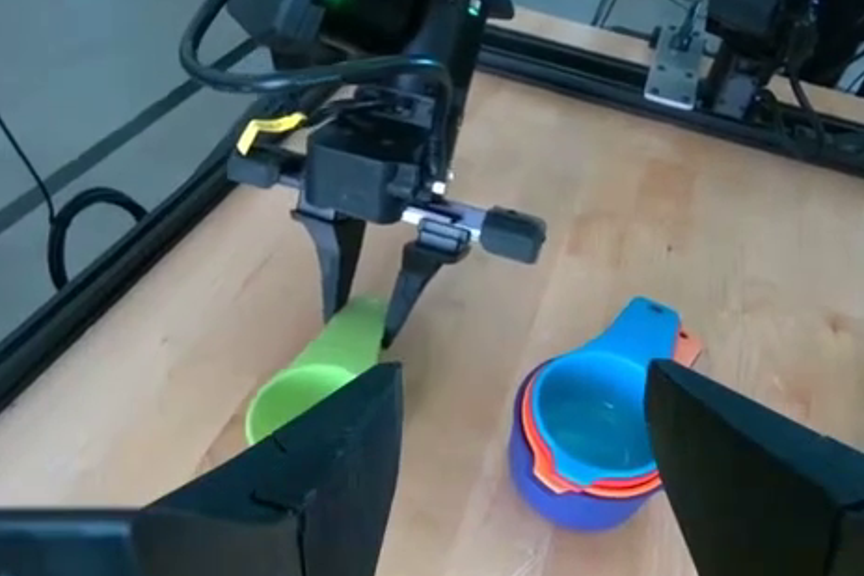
Estimate the straight-line distance from the gripper tips to the blue measuring cup at 587,390. (Unit: millimeters) Just the number.
=> 212
With respect to the gripper, is the green cup at 339,355 located on the left or on the right?
=> left
Give the horizontal offset in the image from the fingertips to the handle at 641,332. (Unit: millimeters) Just the number. Positive means right.
=> 84
Still short of the green cup at 339,355 after the jaws advance 500 millimeters straight ahead?
=> no
What's the remaining forward stroke to the handle at 641,332 in millimeters? Just the number.
=> 213
